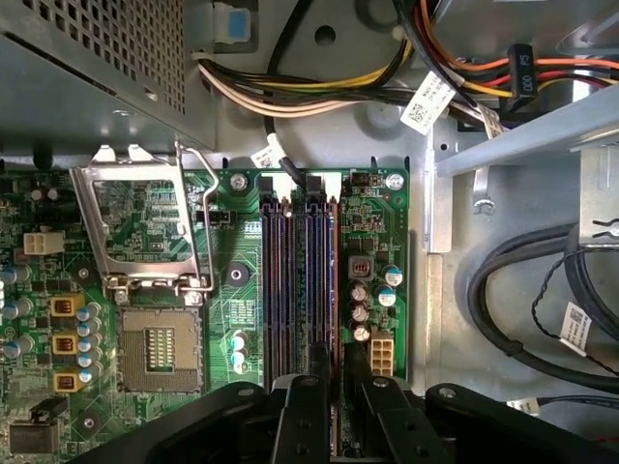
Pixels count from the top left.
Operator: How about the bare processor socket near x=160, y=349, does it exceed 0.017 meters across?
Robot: yes
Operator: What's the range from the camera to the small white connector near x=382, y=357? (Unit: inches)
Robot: 6.6 inches
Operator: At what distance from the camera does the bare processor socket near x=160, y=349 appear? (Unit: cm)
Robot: 18.3 centimeters
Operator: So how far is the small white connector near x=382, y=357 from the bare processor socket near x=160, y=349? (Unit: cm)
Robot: 10.5 centimeters
